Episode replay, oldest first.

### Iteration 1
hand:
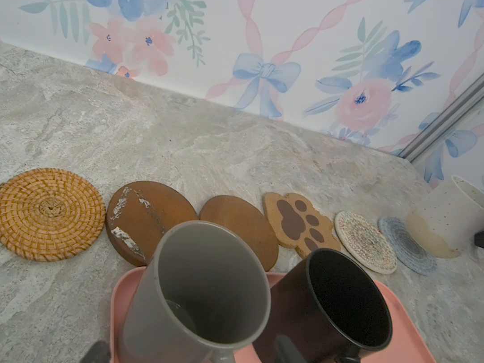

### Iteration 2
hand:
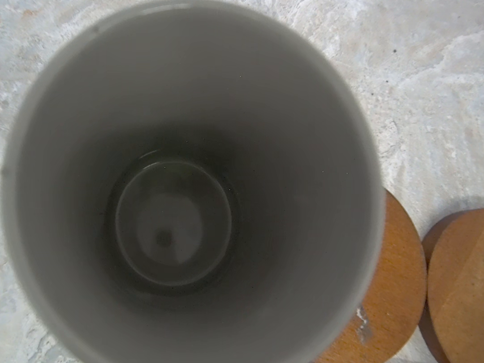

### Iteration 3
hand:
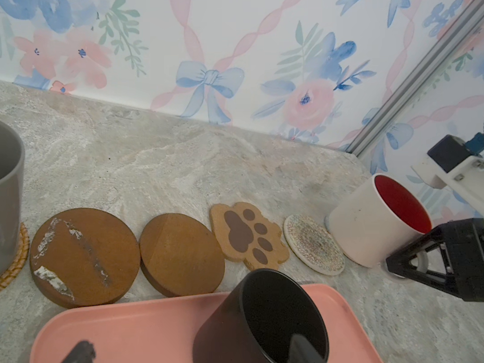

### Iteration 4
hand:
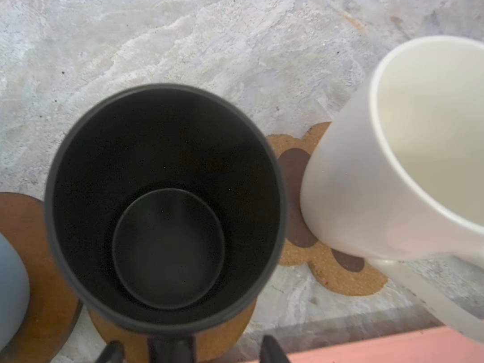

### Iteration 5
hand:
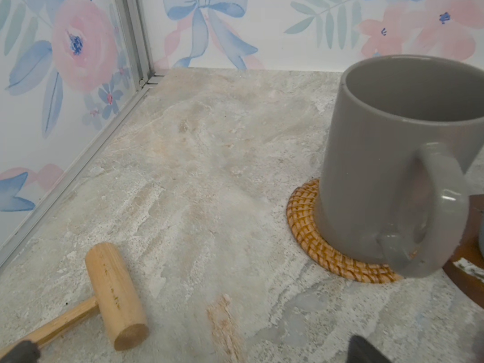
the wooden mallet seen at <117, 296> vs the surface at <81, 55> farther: surface at <81, 55>
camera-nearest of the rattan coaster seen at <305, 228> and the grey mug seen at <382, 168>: grey mug
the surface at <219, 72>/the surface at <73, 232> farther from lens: surface at <219, 72>
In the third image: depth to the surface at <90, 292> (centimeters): 26.2
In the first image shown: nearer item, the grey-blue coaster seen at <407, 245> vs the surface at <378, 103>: grey-blue coaster seen at <407, 245>
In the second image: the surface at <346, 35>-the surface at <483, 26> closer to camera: surface at <346, 35>
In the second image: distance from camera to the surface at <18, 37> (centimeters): 16.8
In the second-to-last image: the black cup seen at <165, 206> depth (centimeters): 15.9
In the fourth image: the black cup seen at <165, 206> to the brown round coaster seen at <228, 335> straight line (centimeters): 7.9
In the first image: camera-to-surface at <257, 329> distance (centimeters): 18.1
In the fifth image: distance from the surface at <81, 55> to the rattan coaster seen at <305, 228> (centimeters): 38.0
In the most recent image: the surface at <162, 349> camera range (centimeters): 19.7
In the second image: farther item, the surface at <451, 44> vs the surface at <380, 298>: surface at <451, 44>
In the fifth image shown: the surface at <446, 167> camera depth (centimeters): 16.3
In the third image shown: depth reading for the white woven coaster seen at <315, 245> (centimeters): 50.0
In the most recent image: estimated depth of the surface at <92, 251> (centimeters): 21.7
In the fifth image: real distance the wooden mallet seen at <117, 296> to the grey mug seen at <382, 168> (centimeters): 18.1
